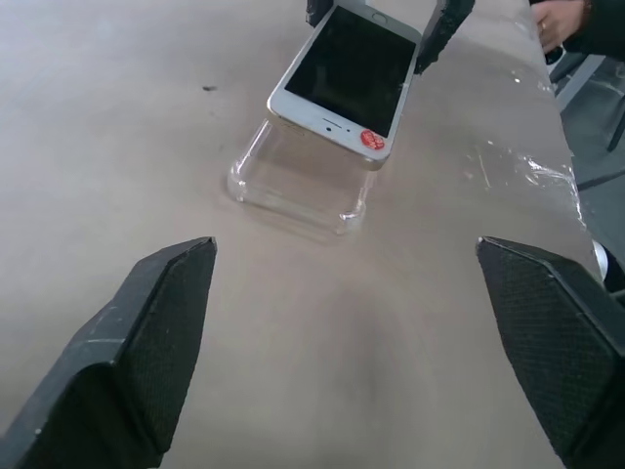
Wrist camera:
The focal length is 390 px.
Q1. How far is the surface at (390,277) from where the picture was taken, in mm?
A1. 151 mm

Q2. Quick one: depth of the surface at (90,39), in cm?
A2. 21.3 cm

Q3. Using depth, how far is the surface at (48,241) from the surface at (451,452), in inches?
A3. 5.7 in

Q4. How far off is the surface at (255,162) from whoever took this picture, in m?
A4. 0.180 m

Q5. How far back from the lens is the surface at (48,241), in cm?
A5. 13.1 cm

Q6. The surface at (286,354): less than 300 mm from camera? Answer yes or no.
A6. Yes

